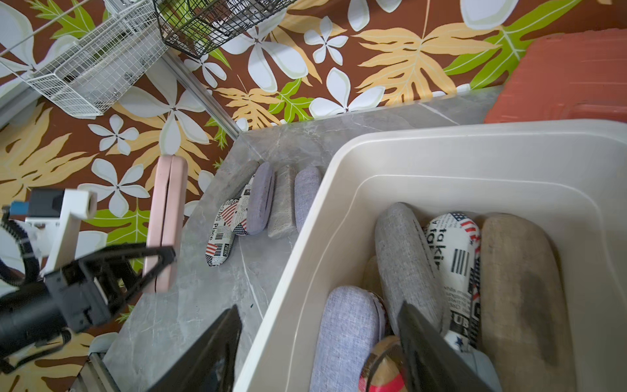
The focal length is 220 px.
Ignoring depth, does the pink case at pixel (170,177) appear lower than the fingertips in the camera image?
no
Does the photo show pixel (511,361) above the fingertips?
no
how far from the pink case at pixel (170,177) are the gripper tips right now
26.1 cm
